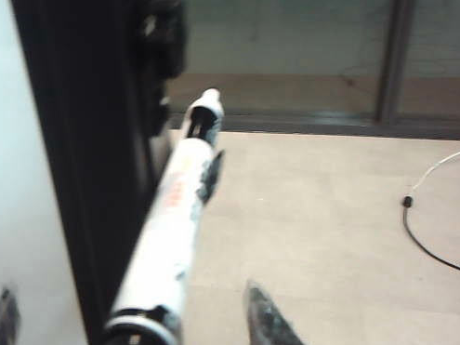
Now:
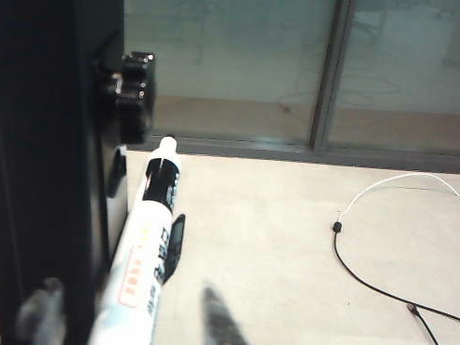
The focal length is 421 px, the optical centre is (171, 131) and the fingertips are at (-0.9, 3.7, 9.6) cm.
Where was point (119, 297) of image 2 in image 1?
[164, 208]
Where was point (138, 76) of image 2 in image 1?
[168, 17]
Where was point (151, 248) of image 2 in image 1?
[192, 174]
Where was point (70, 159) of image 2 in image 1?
[113, 94]
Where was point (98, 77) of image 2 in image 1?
[132, 18]
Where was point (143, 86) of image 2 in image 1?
[173, 25]
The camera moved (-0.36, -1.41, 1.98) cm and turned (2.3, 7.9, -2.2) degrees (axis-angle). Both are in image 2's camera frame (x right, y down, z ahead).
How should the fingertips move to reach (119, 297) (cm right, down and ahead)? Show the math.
Match in image 1: (164, 208)
Lens distortion: small
Corrected for the turn = (164, 208) rotated by (-2.3, -7.9, 2.2) degrees = (102, 225)
Shift in y = 225 - 297 = -72 px
Pixels from centre = 225 - 131 = 94 px
Depth = (focal length · move down - pixels from centre · move ahead) / shift = (421 · (-1.41) - 94 · 1.98) / (-72) = (-593.61 - 186.12) / (-72) = -779.73 / (-72) = 10.8 cm
Right of the camera = (x - centre x) · depth / focal length = (119 - 171) · 10.8 / 421 = -1.3 cm
Down from the camera = (y - centre y) · depth / focal length = (297 - 131) · 10.8 / 421 = 4.3 cm
Offset = (right, down, depth) - fingertips = (-1.3, 4.3, 10.8) - (-0.9, 3.7, 9.6) = (-0.4, 0.6, 1.2) cm
If I closed now, would that point be between the fingertips? maybe
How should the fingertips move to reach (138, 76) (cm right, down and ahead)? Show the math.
Match in image 1: (168, 17)
Lens distortion: small
Corrected for the turn = (168, 17) rotated by (-2.3, -7.9, 2.2) degrees = (114, 33)
Shift in y = 33 - 76 = -43 px
Pixels from centre = 33 - 131 = -98 px
Depth = (focal length · move down - pixels from centre · move ahead) / shift = (421 · (-1.41) - (-98) · 1.98) / (-43) = (-593.61 - (-194.04)) / (-43) = -399.57 / (-43) = 9.3 cm
Right of the camera = (x - centre x) · depth / focal length = (138 - 171) · 9.3 / 421 = -0.7 cm
Down from the camera = (y - centre y) · depth / focal length = (76 - 131) · 9.3 / 421 = -1.2 cm
Offset = (right, down, depth) - fingertips = (-0.7, -1.2, 9.3) - (-0.9, 3.7, 9.6) = (0.2, -4.9, -0.3) cm
If I closed now, would that point be between the fingertips? no
